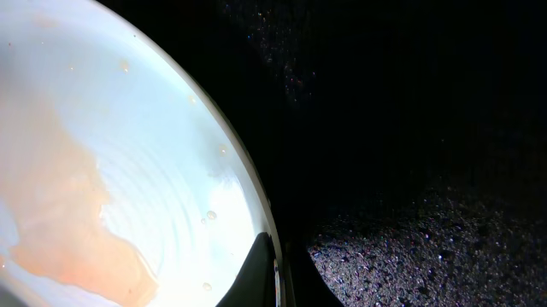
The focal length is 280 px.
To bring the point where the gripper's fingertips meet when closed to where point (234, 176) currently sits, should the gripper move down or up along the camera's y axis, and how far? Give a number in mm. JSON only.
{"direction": "up", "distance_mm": 27}

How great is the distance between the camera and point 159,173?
10.4 centimetres

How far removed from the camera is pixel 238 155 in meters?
0.092

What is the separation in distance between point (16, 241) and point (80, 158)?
7.1 centimetres

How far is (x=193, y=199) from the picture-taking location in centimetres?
10.4

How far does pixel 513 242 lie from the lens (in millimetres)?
81

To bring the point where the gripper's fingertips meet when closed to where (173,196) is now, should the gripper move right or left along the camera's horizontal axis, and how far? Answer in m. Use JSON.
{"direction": "left", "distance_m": 0.037}

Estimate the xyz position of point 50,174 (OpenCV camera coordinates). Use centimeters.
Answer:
(-9.4, 0.9, 11.8)

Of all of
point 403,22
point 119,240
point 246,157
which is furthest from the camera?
point 119,240

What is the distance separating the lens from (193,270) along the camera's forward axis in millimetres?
113

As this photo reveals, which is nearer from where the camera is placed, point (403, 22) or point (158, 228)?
point (403, 22)

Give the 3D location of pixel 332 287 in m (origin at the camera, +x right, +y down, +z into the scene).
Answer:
(0.023, 0.050, 0.102)

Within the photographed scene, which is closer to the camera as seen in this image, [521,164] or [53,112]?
[521,164]

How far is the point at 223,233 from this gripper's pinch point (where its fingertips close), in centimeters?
2.1

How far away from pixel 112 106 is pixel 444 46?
0.108 m

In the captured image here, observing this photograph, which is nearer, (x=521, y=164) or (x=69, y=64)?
(x=521, y=164)

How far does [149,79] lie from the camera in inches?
3.69

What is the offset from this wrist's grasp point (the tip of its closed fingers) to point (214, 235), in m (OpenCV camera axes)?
(-0.021, -0.003, 0.011)

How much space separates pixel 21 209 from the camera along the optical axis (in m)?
0.129

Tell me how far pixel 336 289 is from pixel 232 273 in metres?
0.040

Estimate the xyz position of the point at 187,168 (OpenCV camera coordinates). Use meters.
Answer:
(-0.030, 0.006, 0.100)

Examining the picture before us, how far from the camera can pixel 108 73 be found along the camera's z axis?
97 millimetres

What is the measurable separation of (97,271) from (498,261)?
156mm

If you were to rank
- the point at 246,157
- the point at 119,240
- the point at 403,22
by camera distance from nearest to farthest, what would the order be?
the point at 403,22
the point at 246,157
the point at 119,240

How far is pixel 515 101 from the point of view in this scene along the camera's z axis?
0.235 ft

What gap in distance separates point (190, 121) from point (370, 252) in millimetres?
76

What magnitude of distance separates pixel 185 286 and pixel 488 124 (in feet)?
0.401
